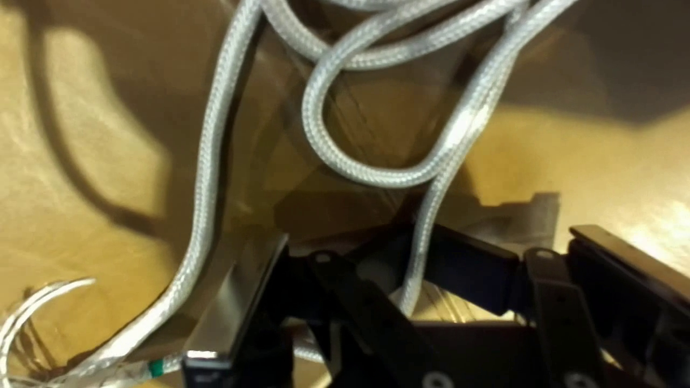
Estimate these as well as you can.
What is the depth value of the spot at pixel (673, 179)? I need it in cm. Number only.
14.8
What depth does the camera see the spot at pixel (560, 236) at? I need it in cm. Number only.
15.4
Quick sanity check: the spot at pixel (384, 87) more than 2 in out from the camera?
Yes.
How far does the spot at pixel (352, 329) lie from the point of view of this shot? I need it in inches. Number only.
3.5
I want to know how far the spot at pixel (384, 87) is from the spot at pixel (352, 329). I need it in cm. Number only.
7.8
